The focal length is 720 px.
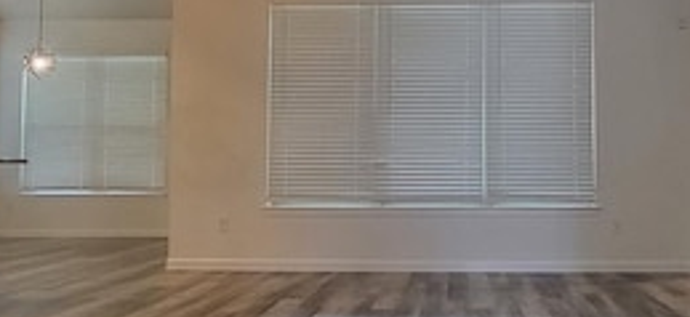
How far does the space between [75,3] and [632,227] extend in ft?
22.0

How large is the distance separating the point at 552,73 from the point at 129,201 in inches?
223

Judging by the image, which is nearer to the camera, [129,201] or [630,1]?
[630,1]

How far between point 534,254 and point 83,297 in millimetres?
3409

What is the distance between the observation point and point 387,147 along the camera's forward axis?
20.5 feet

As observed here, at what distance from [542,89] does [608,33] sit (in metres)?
0.74

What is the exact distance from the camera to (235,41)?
6403mm

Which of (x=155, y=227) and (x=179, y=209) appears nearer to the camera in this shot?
(x=179, y=209)

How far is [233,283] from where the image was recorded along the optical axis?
18.4 ft

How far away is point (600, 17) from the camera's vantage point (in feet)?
19.3

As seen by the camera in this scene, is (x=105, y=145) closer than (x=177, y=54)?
No

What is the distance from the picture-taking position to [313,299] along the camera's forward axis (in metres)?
4.87

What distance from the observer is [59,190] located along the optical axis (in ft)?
31.0

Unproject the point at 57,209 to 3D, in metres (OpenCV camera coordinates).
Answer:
(-3.44, 0.60, 9.43)

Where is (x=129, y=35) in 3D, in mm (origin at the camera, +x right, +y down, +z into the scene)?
(-2613, -1542, 9370)

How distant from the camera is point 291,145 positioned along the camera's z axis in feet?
20.9

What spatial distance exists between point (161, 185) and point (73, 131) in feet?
4.19

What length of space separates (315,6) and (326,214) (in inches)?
71.2

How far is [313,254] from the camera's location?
20.6 feet

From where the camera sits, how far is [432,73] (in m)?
6.18

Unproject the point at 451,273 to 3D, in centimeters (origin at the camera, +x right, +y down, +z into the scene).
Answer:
(91, 94, 594)
